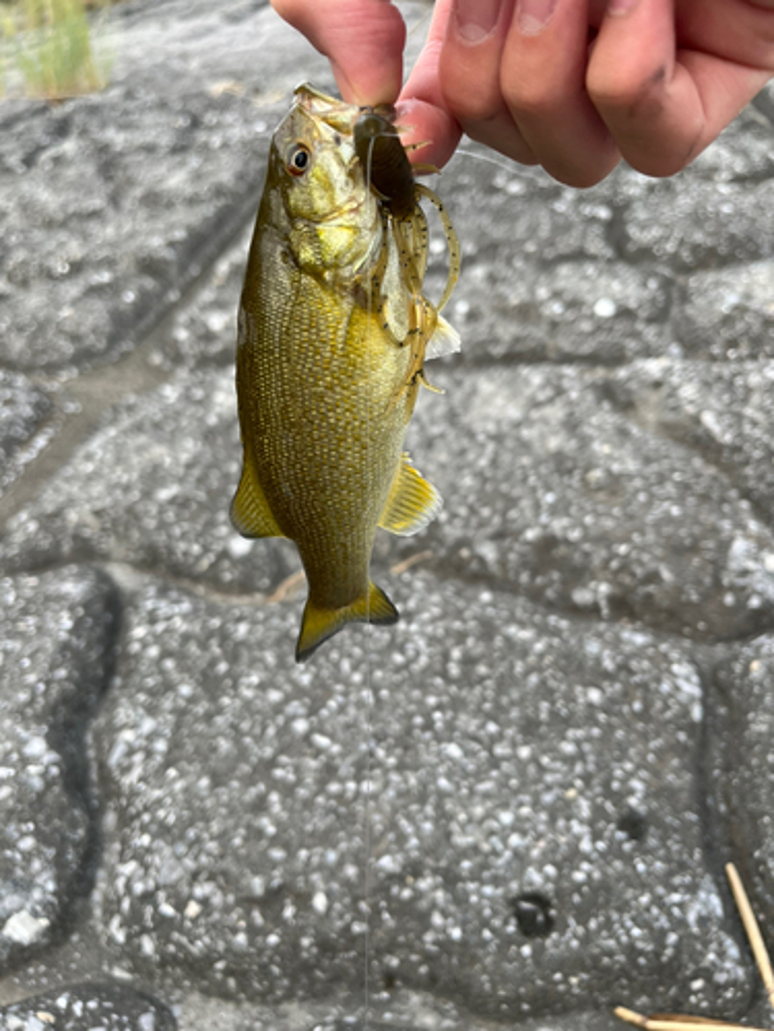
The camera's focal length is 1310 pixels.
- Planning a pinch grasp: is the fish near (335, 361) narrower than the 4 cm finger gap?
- nope
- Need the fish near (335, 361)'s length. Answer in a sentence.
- The actual length of the fish near (335, 361) is close to 13.8 cm.
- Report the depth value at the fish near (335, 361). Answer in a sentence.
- The range from the camera to the fish near (335, 361) is 31.7 cm.
